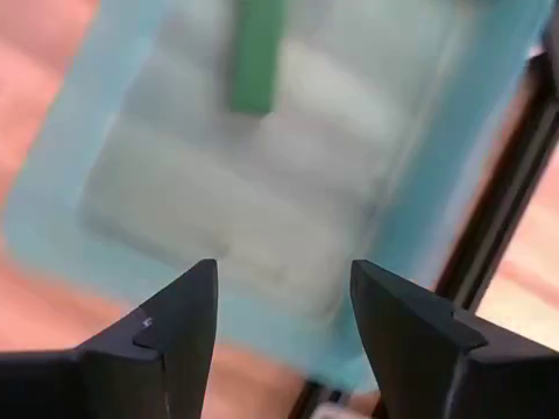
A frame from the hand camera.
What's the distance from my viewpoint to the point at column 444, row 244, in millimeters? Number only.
265
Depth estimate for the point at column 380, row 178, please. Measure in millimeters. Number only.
254
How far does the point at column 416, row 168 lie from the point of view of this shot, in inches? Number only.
10.2
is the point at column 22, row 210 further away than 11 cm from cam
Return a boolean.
True
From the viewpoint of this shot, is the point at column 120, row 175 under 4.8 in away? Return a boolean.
False
